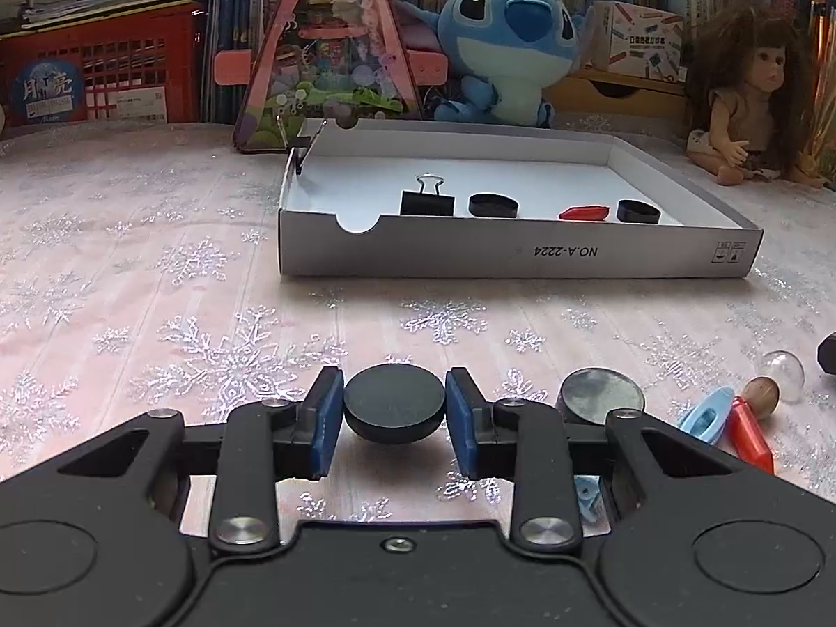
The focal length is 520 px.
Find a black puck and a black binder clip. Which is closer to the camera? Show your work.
Black puck: pixel (395, 401), depth ≈ 15.3 cm
Black binder clip: pixel (430, 200), depth ≈ 32.3 cm
Comparison: 15.3 < 32.3
Closer: black puck
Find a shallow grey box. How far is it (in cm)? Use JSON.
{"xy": [341, 226], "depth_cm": 24.6}
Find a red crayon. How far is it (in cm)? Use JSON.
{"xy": [743, 430], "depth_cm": 16.0}
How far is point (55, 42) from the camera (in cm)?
45.5
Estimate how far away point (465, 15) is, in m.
0.464
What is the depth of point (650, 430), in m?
0.086
